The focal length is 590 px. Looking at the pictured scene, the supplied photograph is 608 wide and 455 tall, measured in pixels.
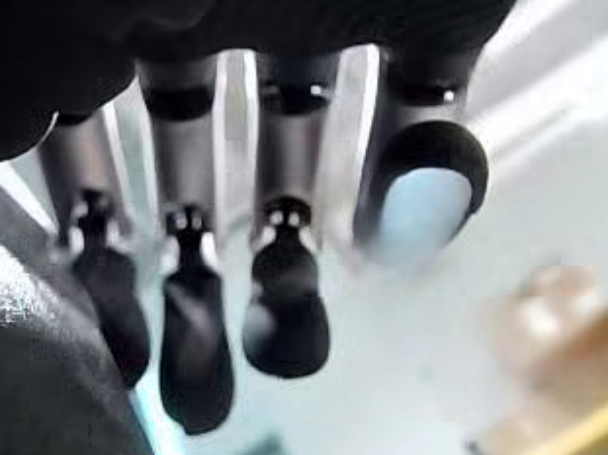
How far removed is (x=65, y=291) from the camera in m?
0.109

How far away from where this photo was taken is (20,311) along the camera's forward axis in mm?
83

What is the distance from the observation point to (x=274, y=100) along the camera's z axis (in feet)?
0.462

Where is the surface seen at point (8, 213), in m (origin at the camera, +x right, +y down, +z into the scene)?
(-0.056, -0.003, 0.106)

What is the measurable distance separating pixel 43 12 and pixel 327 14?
0.047 meters

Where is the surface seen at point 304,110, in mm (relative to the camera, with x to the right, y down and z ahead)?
(-1, -26, 140)

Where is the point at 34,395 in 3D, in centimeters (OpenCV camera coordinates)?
(-3.6, 2.2, 7.2)

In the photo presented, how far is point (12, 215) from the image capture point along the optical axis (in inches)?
4.27

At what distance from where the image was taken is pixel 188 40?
93mm

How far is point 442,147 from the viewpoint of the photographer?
13.0 cm

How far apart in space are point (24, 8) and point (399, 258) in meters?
0.111

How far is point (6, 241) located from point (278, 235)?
71 mm

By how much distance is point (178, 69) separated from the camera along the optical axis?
114 millimetres

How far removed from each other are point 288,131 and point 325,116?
0.033ft

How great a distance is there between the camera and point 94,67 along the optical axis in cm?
6.8

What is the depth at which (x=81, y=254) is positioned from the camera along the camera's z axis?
12.8 cm

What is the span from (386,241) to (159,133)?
58 millimetres
